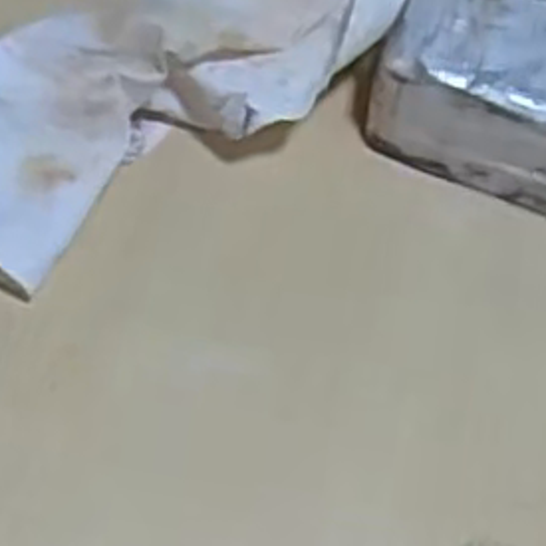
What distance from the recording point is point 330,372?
527 millimetres

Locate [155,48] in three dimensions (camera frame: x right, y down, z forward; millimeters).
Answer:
(-48, -93, 526)

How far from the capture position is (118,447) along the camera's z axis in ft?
1.64

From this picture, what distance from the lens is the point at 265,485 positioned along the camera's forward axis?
1.634 ft

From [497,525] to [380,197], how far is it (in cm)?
14.8

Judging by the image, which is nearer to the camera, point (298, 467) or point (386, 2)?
point (298, 467)

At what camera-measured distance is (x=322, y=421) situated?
51.5 centimetres

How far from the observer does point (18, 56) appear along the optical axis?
53.6cm

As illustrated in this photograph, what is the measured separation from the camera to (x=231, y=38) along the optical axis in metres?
0.54

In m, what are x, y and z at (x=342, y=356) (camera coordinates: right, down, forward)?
(0.028, 0.033, 0.532)

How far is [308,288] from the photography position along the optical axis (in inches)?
21.47

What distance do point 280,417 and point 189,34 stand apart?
159mm

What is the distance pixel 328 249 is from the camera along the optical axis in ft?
1.83

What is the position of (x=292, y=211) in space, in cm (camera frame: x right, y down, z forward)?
(0.9, -2.7, 56.3)

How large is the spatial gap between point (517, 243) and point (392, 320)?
0.08m

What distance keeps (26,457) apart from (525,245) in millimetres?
240

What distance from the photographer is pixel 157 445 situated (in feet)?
1.64

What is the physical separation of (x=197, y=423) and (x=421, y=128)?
6.21 inches

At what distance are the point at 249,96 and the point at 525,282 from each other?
5.81 inches
